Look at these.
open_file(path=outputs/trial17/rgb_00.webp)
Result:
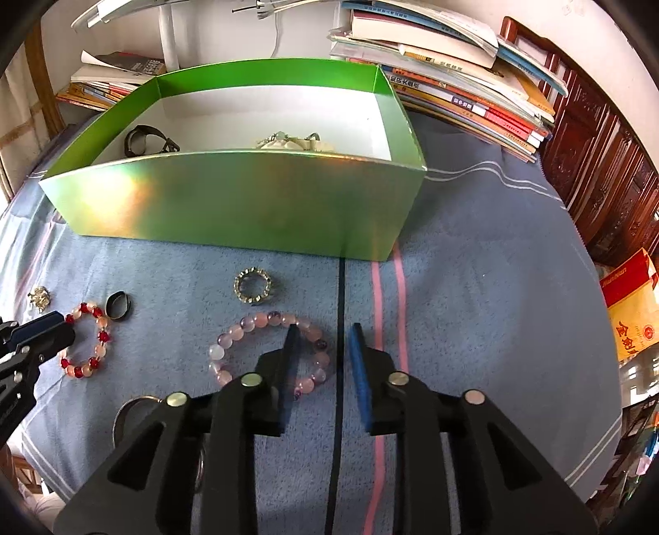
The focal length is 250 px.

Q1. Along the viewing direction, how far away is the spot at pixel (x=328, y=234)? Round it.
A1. 14 cm

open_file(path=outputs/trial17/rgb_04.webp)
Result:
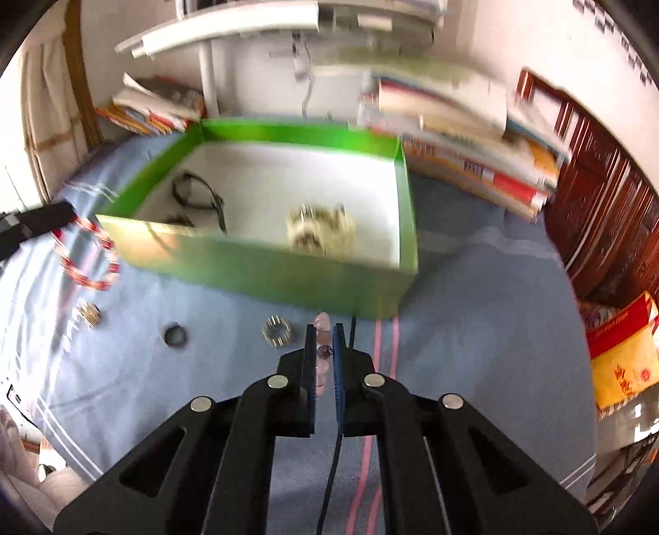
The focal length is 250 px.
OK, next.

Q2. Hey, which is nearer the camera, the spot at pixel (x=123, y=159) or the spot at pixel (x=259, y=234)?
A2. the spot at pixel (x=259, y=234)

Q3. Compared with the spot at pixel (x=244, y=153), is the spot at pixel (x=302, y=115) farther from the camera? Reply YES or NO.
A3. YES

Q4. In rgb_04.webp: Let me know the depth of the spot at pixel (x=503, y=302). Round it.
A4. 22 cm

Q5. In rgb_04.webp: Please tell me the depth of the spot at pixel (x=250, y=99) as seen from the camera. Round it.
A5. 50 cm

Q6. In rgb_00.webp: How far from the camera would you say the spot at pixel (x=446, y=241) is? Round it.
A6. 17 cm

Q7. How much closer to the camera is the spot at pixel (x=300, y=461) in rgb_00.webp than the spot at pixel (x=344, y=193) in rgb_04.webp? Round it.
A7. 21 cm

